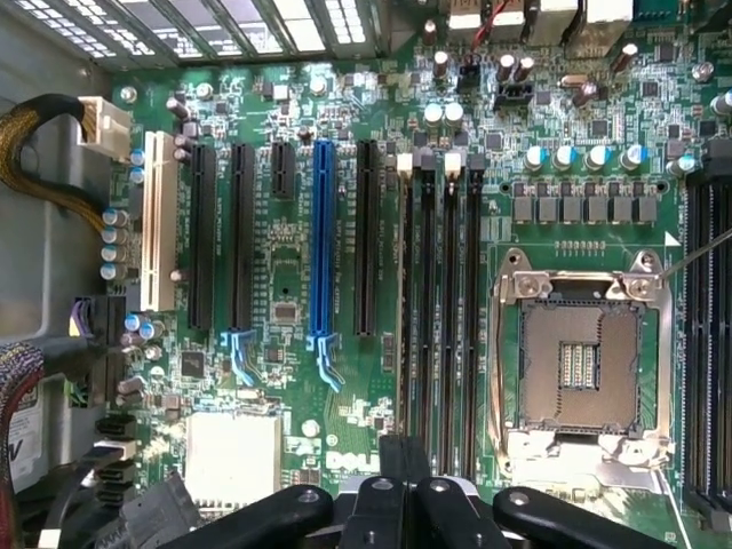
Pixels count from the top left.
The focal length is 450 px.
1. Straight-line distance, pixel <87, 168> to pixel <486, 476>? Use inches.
9.7 in.
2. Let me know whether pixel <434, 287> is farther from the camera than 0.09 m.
Yep.
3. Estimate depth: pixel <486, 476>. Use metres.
0.205 m.
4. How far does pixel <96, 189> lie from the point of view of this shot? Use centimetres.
23.1 cm.
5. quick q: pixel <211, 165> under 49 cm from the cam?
Yep.
